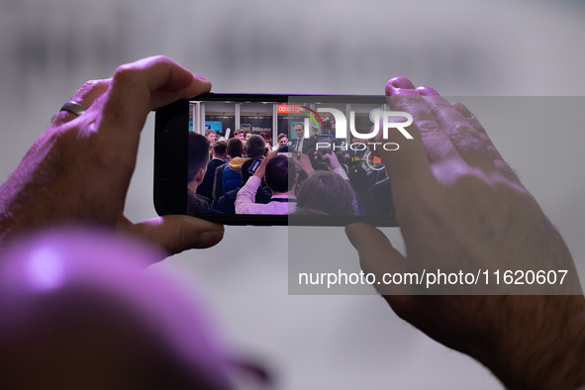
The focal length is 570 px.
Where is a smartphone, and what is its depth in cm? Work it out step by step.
Position in the image: (297, 135)
Opposite edges: (154, 154), (382, 166)
Size in the image = √((382 − 154)² + (166 − 154)²) = 228 px
Actual size ≈ 12.6 cm
Distance = focal length × actual size ÷ size in the image = 570 × 12.6 ÷ 228 = 31.5 cm
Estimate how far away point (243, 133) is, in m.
0.318
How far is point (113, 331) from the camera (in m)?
0.146
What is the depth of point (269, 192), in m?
0.312
